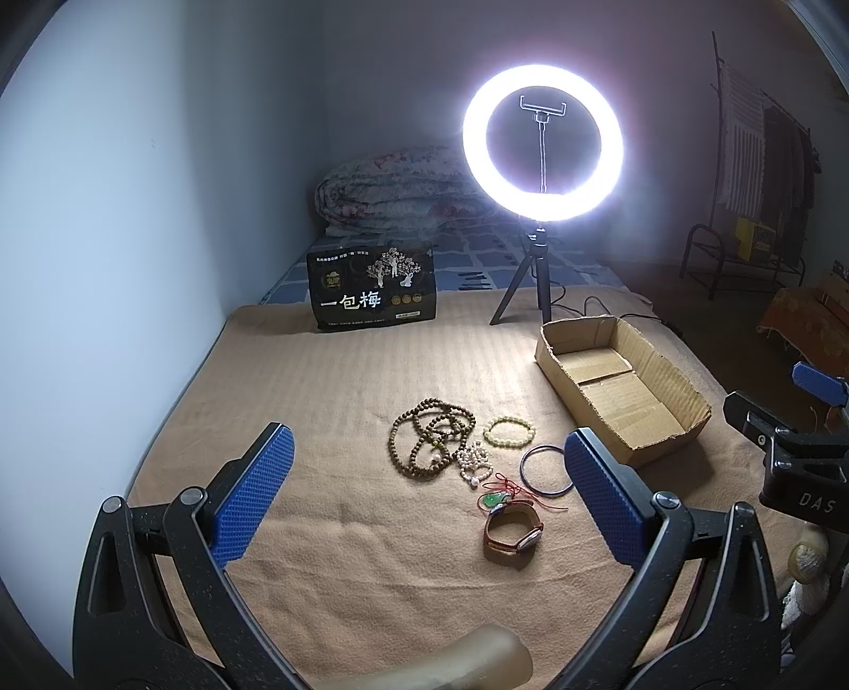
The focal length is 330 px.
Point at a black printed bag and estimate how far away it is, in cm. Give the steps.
Pixel: (372, 290)
Edges: (309, 292), (435, 279)
Size in the image = √((435 − 309)² + (292 − 279)²) = 127 px
True size ≈ 23.6 cm
Depth = focal length × true size ÷ size in the image = 330 × 23.6 ÷ 127 = 61.3 cm
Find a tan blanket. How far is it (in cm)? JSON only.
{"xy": [329, 382], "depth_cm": 48.6}
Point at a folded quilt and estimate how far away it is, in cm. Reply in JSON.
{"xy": [398, 186], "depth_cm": 114.0}
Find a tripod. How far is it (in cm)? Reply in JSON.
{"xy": [538, 257], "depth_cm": 52.6}
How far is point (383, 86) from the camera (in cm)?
125.5
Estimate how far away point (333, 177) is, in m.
1.103
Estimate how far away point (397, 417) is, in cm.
42.5
